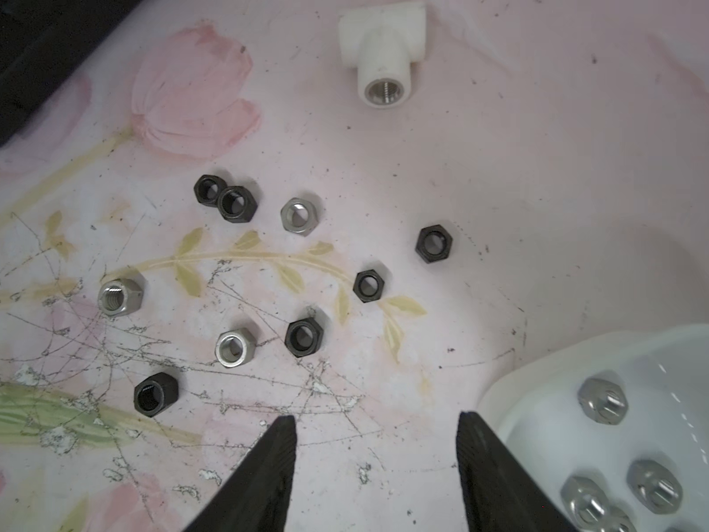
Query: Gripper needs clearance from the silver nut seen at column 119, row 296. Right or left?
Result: right
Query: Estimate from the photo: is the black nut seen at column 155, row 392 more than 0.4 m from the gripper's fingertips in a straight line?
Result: No.
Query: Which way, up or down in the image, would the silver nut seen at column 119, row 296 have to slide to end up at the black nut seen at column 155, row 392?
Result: down
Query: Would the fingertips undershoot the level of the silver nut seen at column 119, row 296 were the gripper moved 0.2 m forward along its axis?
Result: No.
